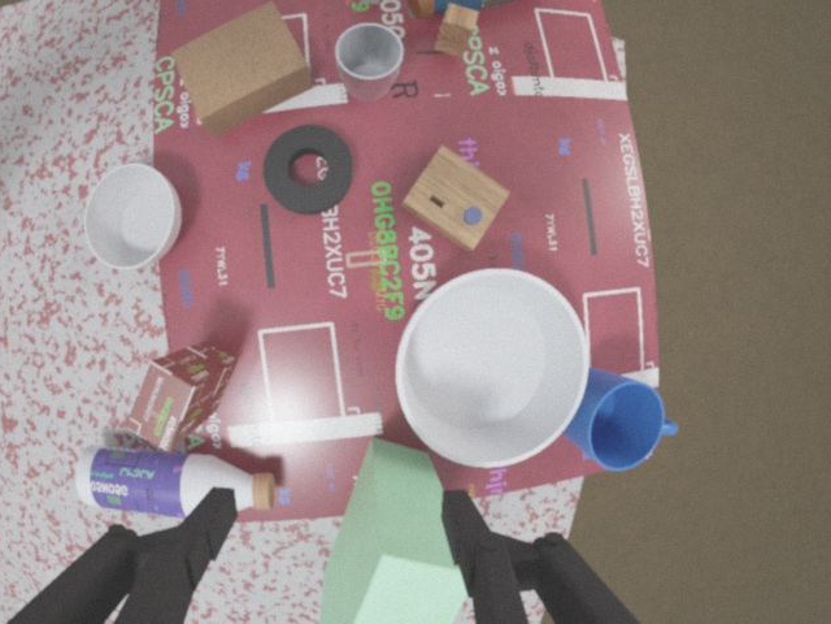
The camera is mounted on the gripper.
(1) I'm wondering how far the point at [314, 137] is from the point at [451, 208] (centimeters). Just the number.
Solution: 12
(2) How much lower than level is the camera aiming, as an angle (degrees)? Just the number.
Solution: 82
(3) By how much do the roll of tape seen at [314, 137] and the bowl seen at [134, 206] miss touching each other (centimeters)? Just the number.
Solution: 7
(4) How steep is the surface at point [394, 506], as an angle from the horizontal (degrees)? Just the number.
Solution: 90
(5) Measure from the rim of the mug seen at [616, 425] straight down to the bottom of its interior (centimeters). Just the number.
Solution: 7
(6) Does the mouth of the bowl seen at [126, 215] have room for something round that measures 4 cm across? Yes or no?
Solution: yes
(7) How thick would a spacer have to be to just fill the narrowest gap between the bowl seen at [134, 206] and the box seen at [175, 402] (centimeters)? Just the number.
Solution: 7
